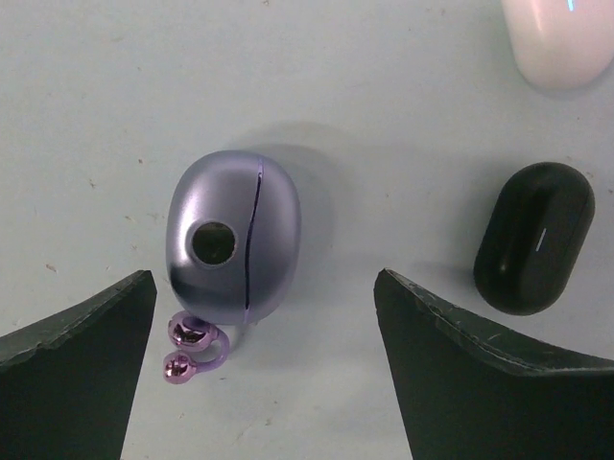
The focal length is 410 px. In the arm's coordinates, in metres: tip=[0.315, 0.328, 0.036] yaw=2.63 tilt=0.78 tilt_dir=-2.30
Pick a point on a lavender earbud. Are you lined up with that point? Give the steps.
Lavender earbud: pixel (192, 333)
Spot straight below the gripper: (264, 279)
Gap right in the image ≈ -0.025 m
Gap up in the image ≈ -0.022 m
Image right, in the arm's axes = (cos(yaw), sin(yaw)) = (cos(2.63), sin(2.63)) = (-0.872, 0.490)
Image up, in the arm's axes = (-sin(yaw), cos(yaw)) = (-0.490, -0.872)
Move = gap right * image right + gap up * image up = -0.025 * (-0.872, 0.490) + (-0.022) * (-0.490, -0.872) = (0.033, 0.007) m
New position = tip + move = (0.315, 0.328) + (0.033, 0.007) = (0.348, 0.335) m
Length of the move = sqrt(0.033^2 + 0.007^2) = 0.034 m
Lined up (within 0.02 m)? 0.034 >= 0.02, so no
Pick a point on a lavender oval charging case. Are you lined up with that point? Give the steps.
Lavender oval charging case: pixel (235, 213)
Spot straight below the gripper: (264, 279)
Gap right in the image ≈ -0.010 m
Gap up in the image ≈ 0.024 m
Image right, in the arm's axes = (cos(yaw), sin(yaw)) = (cos(2.63), sin(2.63)) = (-0.872, 0.490)
Image up, in the arm's axes = (-sin(yaw), cos(yaw)) = (-0.490, -0.872)
Move = gap right * image right + gap up * image up = -0.010 * (-0.872, 0.490) + 0.024 * (-0.490, -0.872) = (-0.003, -0.026) m
New position = tip + move = (0.315, 0.328) + (-0.003, -0.026) = (0.312, 0.302) m
Length of the move = sqrt((-0.003)^2 + (-0.026)^2) = 0.026 m
Lined up (within 0.02 m)? 0.026 >= 0.02, so no
